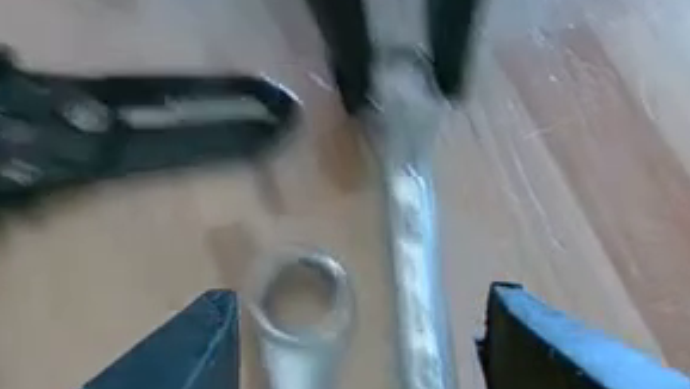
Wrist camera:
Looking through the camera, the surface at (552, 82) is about 20.8 cm away.
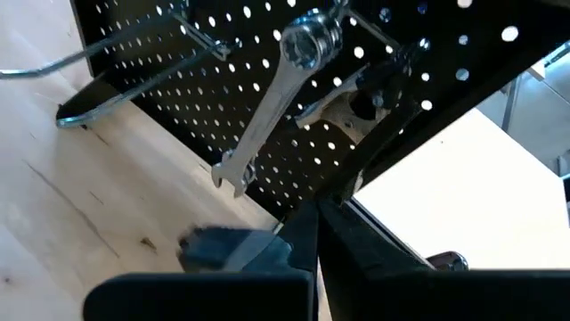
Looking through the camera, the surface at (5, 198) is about 26.0 cm away.
